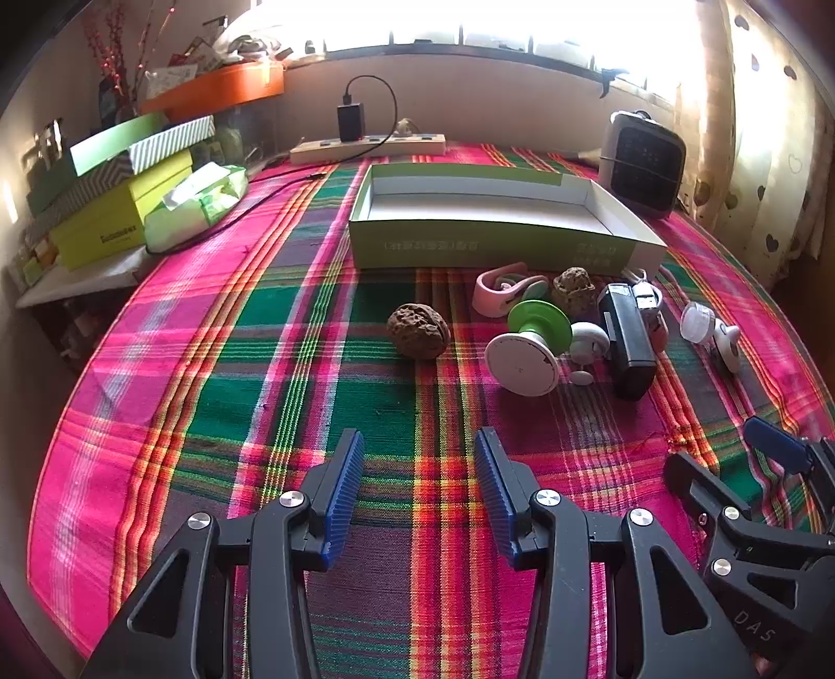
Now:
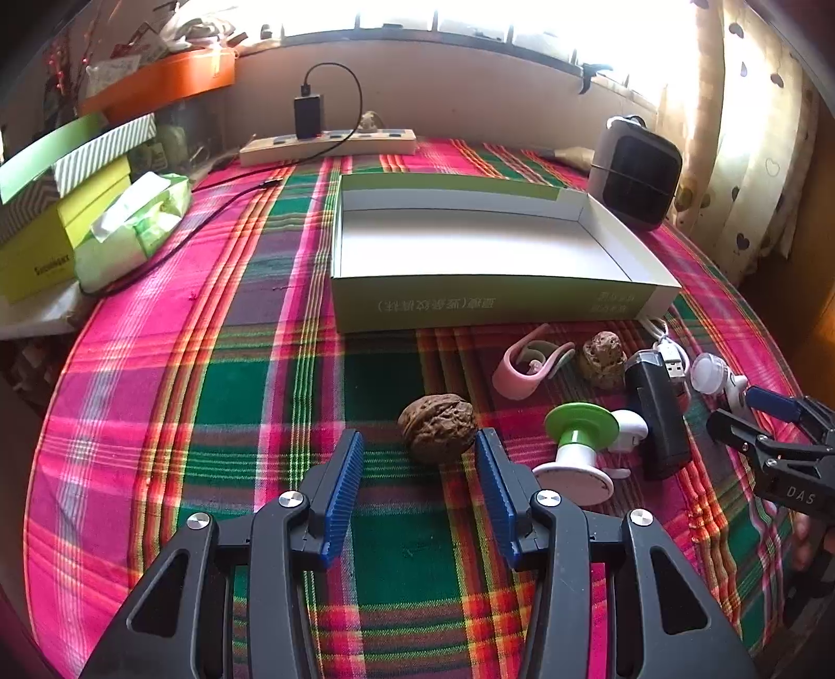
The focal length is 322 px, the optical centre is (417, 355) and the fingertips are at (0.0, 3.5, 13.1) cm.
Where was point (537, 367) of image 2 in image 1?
[506, 287]
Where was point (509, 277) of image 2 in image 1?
[491, 223]
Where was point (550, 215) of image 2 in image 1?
[557, 200]
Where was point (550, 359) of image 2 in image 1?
[519, 283]
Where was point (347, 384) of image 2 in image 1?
[356, 300]
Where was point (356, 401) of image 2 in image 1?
[360, 311]
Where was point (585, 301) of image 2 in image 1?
[566, 251]
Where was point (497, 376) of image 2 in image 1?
[474, 297]
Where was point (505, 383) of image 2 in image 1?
[479, 299]
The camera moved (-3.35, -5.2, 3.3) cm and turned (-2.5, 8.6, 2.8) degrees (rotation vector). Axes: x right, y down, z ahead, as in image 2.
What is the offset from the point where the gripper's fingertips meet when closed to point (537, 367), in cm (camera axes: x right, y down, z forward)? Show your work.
In image 1: (506, 287)
Lens distortion: small
With the camera's turn undone = (506, 287) rotated by (2.5, -8.6, -2.8) degrees = (453, 271)
Parallax in y = 271 - 367 = -96 px
Pixels from centre = 271 - 355 = -84 px
Depth = (focal length * move down - pixels from centre * move ahead) / parallax = (322 * (-5.2) - (-84) * 3.3) / (-96) = (-1674.4 - (-277.2)) / (-96) = -1397.2 / (-96) = 14.6 cm
Right of the camera: about 5.7 cm
Down from the camera: about 0.6 cm
From the fingertips = (right, down, depth) - fingertips = (5.7, 0.6, 14.6) - (0.0, 3.5, 13.1) = (5.7, -2.9, 1.5) cm
Between the fingers? no
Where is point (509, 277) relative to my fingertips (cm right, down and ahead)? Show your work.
In image 1: (491, 223)
Lens distortion: small
With the camera's turn undone = (491, 223) rotated by (2.5, -8.6, -2.8) degrees = (436, 207)
Parallax in x = 436 - 509 = -73 px
Pixels from centre = 436 - 417 = 19 px
Depth = (focal length * move right - pixels from centre * move ahead) / parallax = (322 * (-3.35) - 19 * 3.3) / (-73) = (-1078.7 - 62.7) / (-73) = -1141.4 / (-73) = 15.6 cm
Right of the camera: about 4.7 cm
Down from the camera: about -4.0 cm
From the fingertips = (right, down, depth) - fingertips = (4.7, -4.0, 15.6) - (0.0, 3.5, 13.1) = (4.7, -7.5, 2.5) cm
Between the fingers? no
